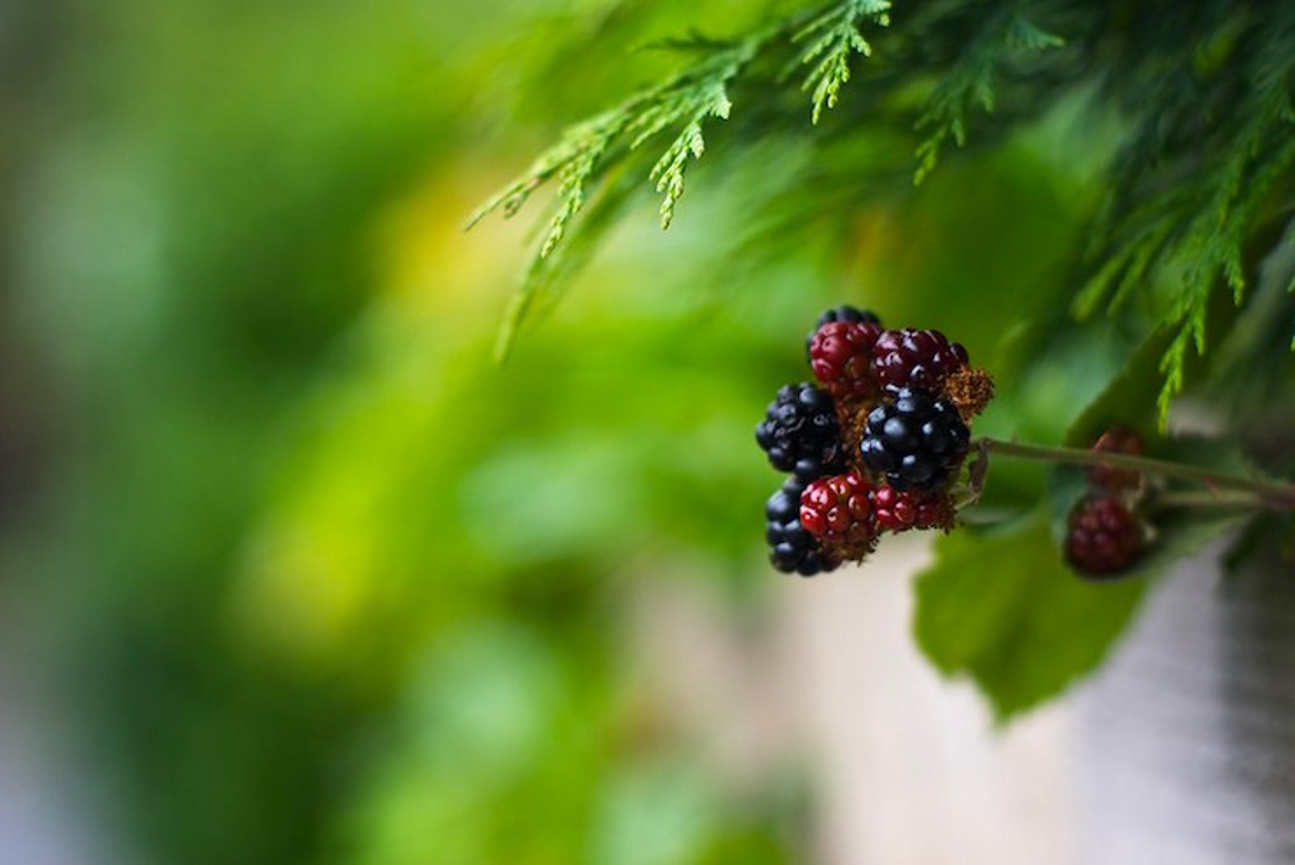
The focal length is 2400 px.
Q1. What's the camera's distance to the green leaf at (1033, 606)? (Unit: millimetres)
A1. ~413 millimetres.

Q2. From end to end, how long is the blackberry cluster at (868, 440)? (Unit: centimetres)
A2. ~3.6 centimetres.

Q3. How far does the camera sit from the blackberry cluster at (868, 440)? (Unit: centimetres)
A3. ~31.6 centimetres.

